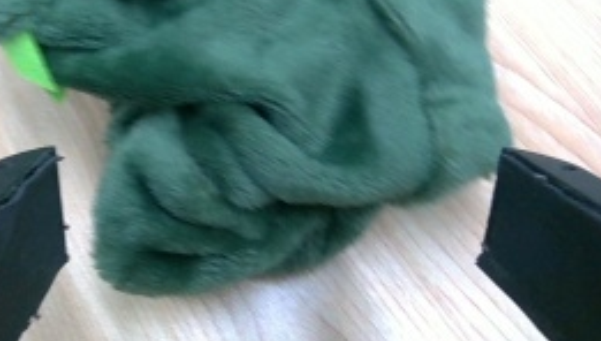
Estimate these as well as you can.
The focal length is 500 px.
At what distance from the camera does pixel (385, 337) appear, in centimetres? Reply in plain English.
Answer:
The range from the camera to pixel (385, 337) is 15.0 centimetres.
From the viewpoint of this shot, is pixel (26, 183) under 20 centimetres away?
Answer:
Yes
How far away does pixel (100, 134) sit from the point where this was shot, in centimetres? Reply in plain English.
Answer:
Along the camera's viewing axis, pixel (100, 134) is 15.5 centimetres out.
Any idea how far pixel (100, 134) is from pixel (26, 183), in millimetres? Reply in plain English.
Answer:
Measured in 3D, the distance from pixel (100, 134) to pixel (26, 183) is 85 millimetres.
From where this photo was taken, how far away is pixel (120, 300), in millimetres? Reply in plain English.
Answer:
Seen from the camera, pixel (120, 300) lies at a depth of 139 millimetres.
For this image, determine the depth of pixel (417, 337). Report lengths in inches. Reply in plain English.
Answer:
Relative to the camera, pixel (417, 337) sits at a depth of 6.0 inches.
